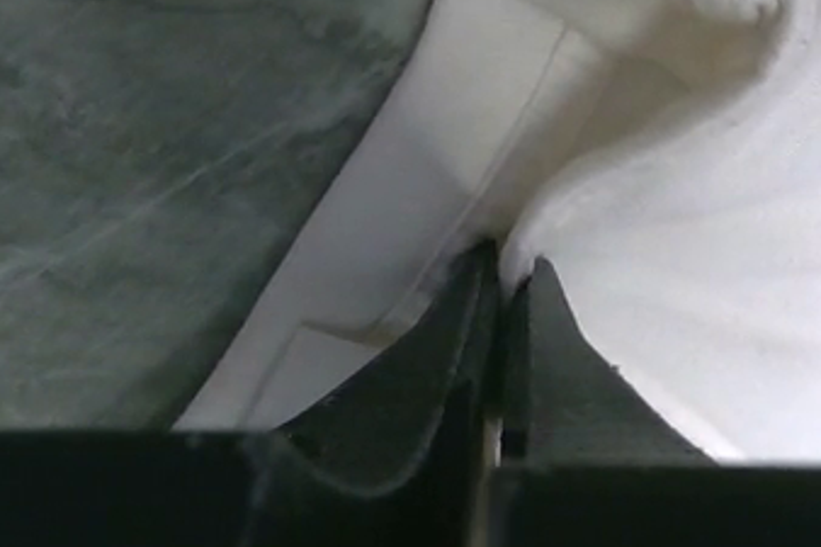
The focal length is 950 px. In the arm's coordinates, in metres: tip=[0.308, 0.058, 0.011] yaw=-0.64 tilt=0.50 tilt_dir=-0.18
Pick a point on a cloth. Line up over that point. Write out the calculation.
Cloth: at (810, 251)
Going straight down, the gripper lands at: (505, 263)
Offset right in the image: about 0.061 m
Offset up in the image: about -0.020 m
Image right, in the arm's axes = (cos(yaw), sin(yaw)) = (cos(-0.64), sin(-0.64)) = (0.802, -0.597)
Image up, in the arm's axes = (-sin(yaw), cos(yaw)) = (0.597, 0.802)
Move = offset right * image right + offset up * image up = 0.061 * (0.802, -0.597) + (-0.020) * (0.597, 0.802) = (0.037, -0.052) m
Goal = tip + move = (0.308, 0.058) + (0.037, -0.052) = (0.345, 0.006) m
Length of the move = sqrt(0.037^2 + (-0.052)^2) = 0.064 m
Lined up to begin with (within 0.02 m)? 0.064 >= 0.02, so no
